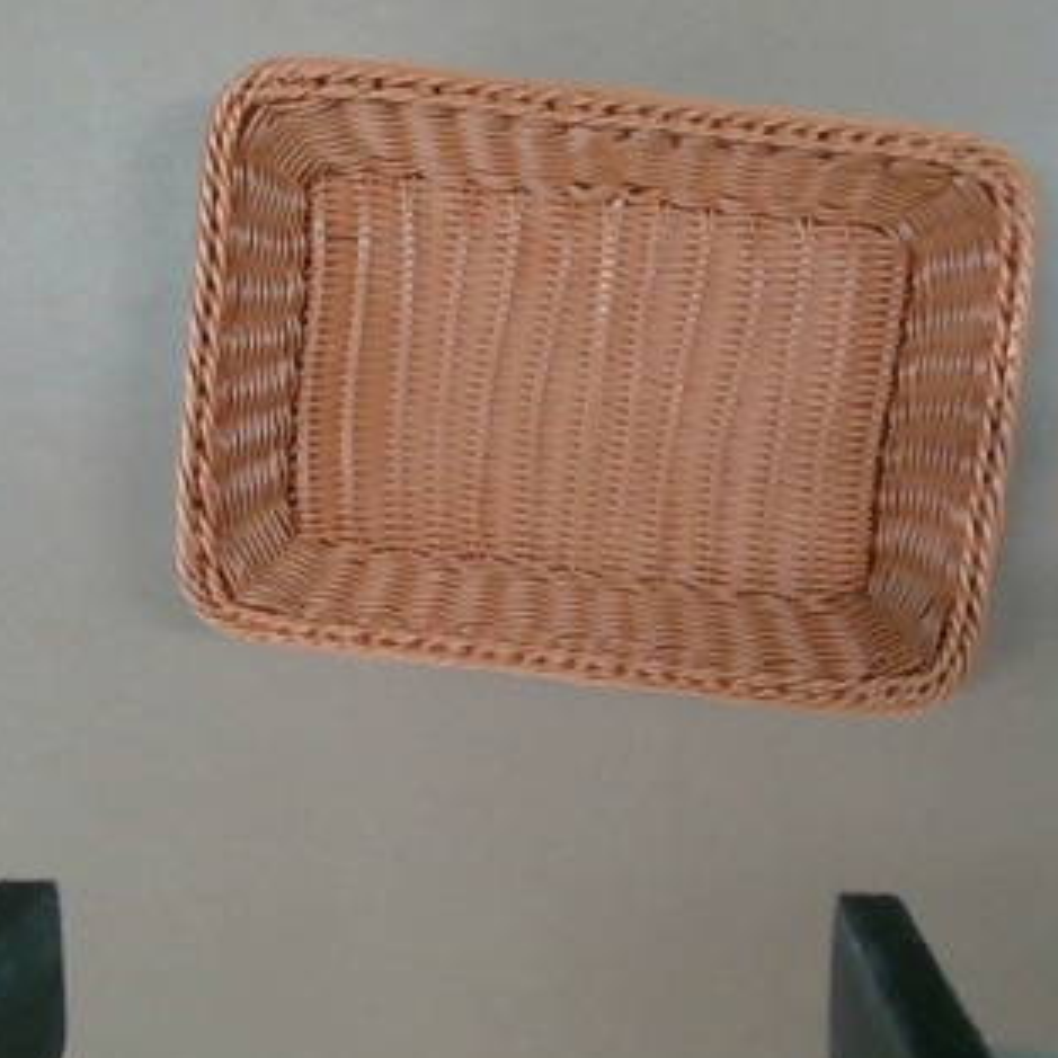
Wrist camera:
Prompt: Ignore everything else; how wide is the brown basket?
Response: 13.4 inches

